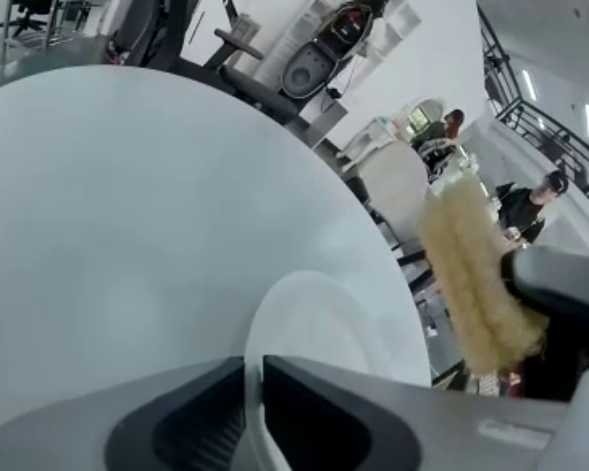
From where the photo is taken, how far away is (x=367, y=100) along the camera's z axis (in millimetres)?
2372

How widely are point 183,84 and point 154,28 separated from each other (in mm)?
542

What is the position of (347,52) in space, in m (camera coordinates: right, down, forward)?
(0.416, -1.261, 1.499)

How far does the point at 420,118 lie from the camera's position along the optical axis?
8.486 feet

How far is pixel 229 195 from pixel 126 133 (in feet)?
0.340

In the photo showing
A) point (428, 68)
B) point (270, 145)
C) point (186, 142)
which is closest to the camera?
point (186, 142)

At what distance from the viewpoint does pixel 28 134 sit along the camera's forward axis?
95 mm

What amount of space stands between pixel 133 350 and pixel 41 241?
0.076m

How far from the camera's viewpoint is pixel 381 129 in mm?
2589

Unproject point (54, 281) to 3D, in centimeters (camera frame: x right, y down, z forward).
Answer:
(-11.6, 2.3, 8.3)

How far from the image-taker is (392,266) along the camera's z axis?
330 mm

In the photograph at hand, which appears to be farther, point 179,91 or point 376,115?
point 376,115

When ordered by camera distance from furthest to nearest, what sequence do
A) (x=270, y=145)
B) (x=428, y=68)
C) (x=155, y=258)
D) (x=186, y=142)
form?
1. (x=428, y=68)
2. (x=270, y=145)
3. (x=186, y=142)
4. (x=155, y=258)

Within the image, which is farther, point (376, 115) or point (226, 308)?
point (376, 115)

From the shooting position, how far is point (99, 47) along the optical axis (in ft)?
3.425

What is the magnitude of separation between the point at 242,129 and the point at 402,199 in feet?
2.526

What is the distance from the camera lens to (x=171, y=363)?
0.356 ft

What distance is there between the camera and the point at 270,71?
1790 mm

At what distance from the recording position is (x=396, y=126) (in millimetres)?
2632

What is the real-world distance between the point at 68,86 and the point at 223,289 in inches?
8.50

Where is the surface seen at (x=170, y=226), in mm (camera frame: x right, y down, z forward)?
(-84, -6, 153)

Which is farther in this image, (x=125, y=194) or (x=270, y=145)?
(x=270, y=145)

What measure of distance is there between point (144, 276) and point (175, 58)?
25.68 inches
